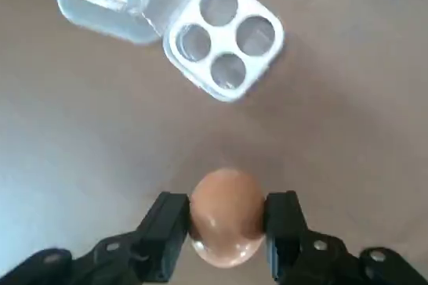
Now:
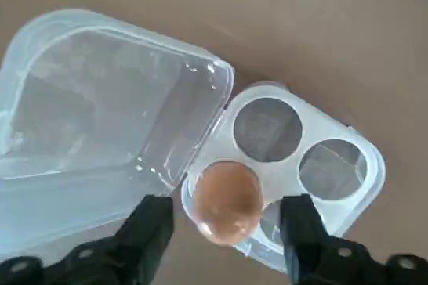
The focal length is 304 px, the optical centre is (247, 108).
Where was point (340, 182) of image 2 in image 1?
[263, 51]
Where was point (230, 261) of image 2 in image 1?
[193, 109]
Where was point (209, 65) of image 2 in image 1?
out of view
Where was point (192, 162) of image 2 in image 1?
[172, 22]
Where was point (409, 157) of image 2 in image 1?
[313, 45]
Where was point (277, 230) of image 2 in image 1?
[221, 80]
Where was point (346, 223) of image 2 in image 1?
[260, 73]
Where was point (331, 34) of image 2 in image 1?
out of view
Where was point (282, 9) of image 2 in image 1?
out of view
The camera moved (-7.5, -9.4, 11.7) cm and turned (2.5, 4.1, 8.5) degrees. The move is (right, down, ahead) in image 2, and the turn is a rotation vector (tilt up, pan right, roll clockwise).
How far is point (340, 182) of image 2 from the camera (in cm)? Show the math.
Match in image 1: (263, 51)
Lens distortion: small
With the camera's turn undone = (263, 51) rotated by (-2.5, -4.1, -8.5) degrees = (234, 64)
Shift in y = 64 − 182 = -118 px
Pixels from centre = 64 − 108 = -44 px
Depth = (focal length × move down − pixels from centre × move ahead) ÷ shift = (304 × (-9.4) − (-44) × 11.7) ÷ (-118) = (-2857.6 − (-514.8)) ÷ (-118) = -2342.8 ÷ (-118) = 19.9 cm
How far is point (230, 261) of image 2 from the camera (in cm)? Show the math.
Match in image 1: (193, 109)
Lens distortion: small
With the camera's turn undone = (193, 109) rotated by (-2.5, -4.1, -8.5) degrees = (172, 132)
Shift in y = 132 − 261 = -129 px
Pixels from centre = 132 − 108 = 24 px
Depth = (focal length × move down − pixels from centre × move ahead) ÷ shift = (304 × (-9.4) − 24 × 11.7) ÷ (-129) = (-2857.6 − 280.8) ÷ (-129) = -3138.4 ÷ (-129) = 24.3 cm
